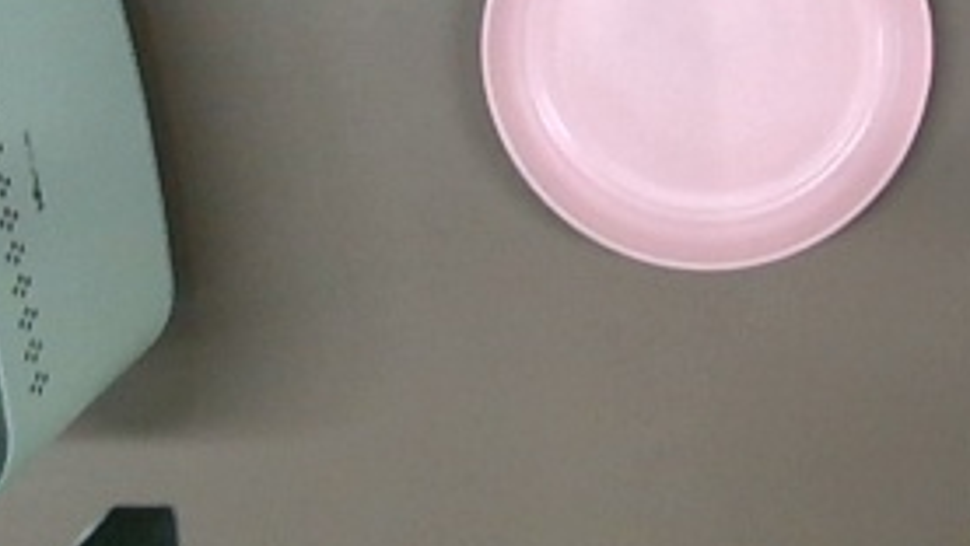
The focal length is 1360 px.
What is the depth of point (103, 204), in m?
0.584
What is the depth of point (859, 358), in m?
0.651
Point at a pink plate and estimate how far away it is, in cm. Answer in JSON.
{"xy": [705, 15], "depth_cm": 61.8}
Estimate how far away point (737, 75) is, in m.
0.623
